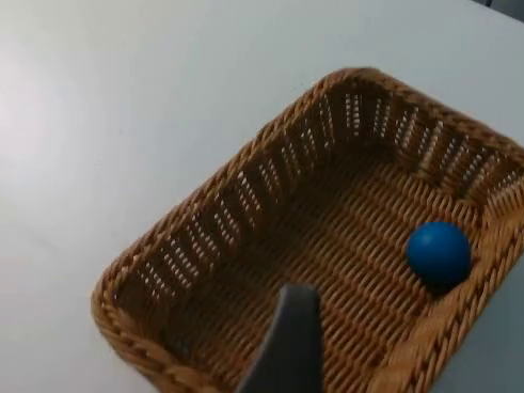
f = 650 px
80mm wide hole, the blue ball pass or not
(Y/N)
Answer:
Y
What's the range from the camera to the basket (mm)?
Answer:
515
